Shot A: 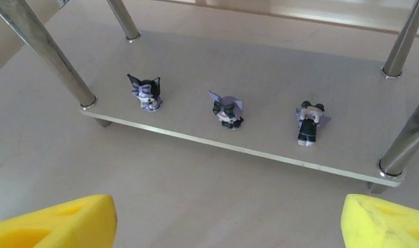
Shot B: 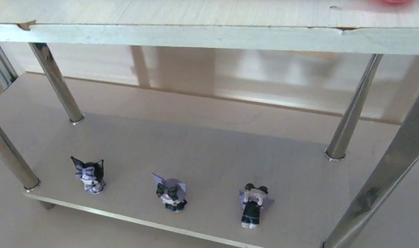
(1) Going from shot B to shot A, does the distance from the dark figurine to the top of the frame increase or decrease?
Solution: decrease
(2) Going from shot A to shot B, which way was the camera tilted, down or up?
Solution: up
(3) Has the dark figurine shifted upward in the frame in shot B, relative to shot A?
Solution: no
